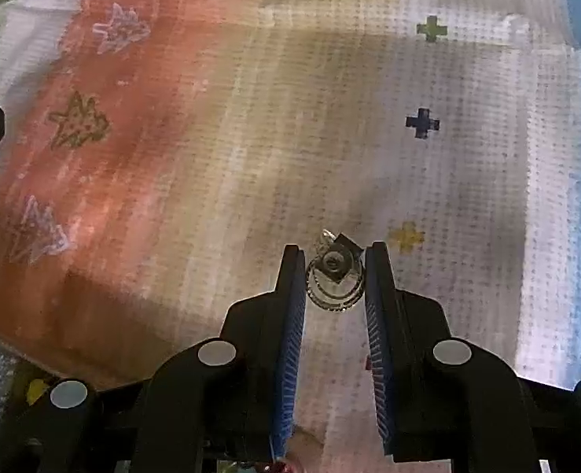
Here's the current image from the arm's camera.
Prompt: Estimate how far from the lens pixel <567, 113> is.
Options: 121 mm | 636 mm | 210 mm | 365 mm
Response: 210 mm

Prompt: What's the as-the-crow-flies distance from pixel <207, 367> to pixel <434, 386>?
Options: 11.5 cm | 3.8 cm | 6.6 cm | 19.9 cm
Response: 3.8 cm

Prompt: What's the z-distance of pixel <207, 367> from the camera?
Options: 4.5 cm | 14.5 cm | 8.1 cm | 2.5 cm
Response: 8.1 cm

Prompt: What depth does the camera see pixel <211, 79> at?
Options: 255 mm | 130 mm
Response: 255 mm

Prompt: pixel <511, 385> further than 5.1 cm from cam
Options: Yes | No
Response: Yes

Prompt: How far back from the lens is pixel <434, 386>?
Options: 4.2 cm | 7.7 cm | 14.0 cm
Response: 7.7 cm

